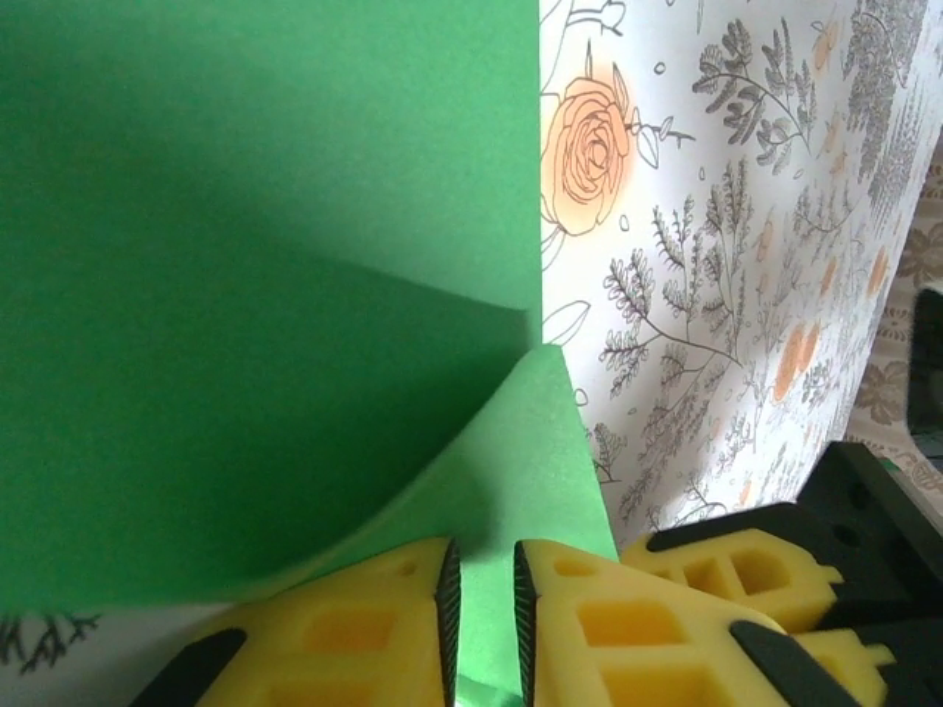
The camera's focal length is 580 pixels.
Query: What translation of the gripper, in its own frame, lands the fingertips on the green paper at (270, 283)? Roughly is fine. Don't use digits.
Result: twenty-four millimetres to the left, fifty-two millimetres up, eleven millimetres back
